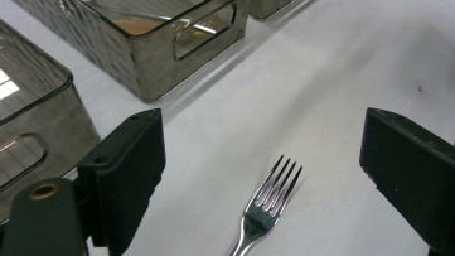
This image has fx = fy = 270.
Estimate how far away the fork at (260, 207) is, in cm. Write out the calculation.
True size ≈ 2.3 cm
Endpoints: (250, 201), (278, 218)
Apparent size = sqrt((278 - 250)^2 + (218 - 201)^2) = 33 px
Depth = focal length * true size / apparent size = 270 * 2.3 / 33 = 18.8 cm
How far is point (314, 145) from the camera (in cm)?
24.3
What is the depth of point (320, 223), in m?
0.200
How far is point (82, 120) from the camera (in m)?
0.184
